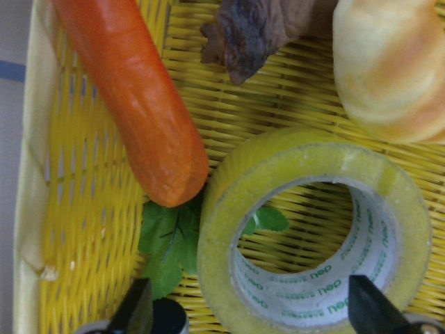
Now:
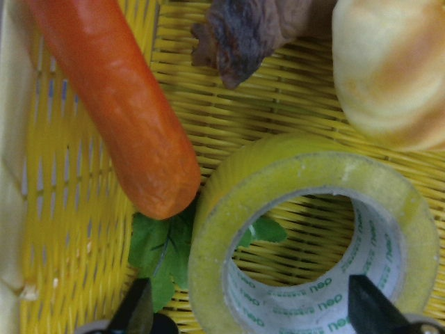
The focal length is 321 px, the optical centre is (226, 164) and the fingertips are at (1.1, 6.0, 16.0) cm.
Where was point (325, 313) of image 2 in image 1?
[324, 297]
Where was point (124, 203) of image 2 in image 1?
[135, 192]
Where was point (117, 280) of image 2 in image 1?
[128, 266]
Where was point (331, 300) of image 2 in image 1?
[330, 286]
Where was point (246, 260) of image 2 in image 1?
[250, 249]
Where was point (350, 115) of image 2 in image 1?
[349, 110]
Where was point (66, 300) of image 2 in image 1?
[81, 282]
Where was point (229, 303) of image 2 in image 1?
[235, 285]
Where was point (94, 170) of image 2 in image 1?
[108, 161]
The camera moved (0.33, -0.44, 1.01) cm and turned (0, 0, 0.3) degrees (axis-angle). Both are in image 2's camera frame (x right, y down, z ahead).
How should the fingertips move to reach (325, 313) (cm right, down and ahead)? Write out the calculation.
In image 1: (324, 297)
Lens distortion: small
Without the rotation = (324, 297) rotated by (0, 0, -0.3) degrees = (325, 296)
Parallax in y = 296 - 313 = -17 px
Pixels from centre = 296 - 164 = 132 px
Depth = (focal length * move down - pixels from centre * move ahead) / parallax = (321 * (-0.44) - 132 * 1.01) / (-17) = (-141.24 - 133.32) / (-17) = -274.56 / (-17) = 16.2 cm
Right of the camera = (x - centre x) * depth / focal length = (325 - 226) * 16.2 / 321 = 5.0 cm
Down from the camera = (y - centre y) * depth / focal length = (313 - 164) * 16.2 / 321 = 7.5 cm
Offset = (right, down, depth) - fingertips = (5.0, 7.5, 16.2) - (1.1, 6.0, 16.0) = (3.9, 1.5, 0.2) cm
Between the fingers? maybe
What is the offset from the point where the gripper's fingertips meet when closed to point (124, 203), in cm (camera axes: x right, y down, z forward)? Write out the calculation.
In image 1: (135, 192)
Lens distortion: small
Without the rotation = (135, 192) rotated by (0, 0, -0.3) degrees = (135, 192)
Parallax in x = 135 - 124 = 11 px
Pixels from centre = 135 - 226 = -91 px
Depth = (focal length * move right - pixels from centre * move ahead) / parallax = (321 * 0.33 - (-91) * 1.01) / 11 = (105.93 - (-91.91)) / 11 = 197.84 / 11 = 18.0 cm
Right of the camera = (x - centre x) * depth / focal length = (124 - 226) * 18.0 / 321 = -5.7 cm
Down from the camera = (y - centre y) * depth / focal length = (203 - 164) * 18.0 / 321 = 2.2 cm
Offset = (right, down, depth) - fingertips = (-5.7, 2.2, 18.0) - (1.1, 6.0, 16.0) = (-6.8, -3.8, 2.0) cm
Between the fingers? no
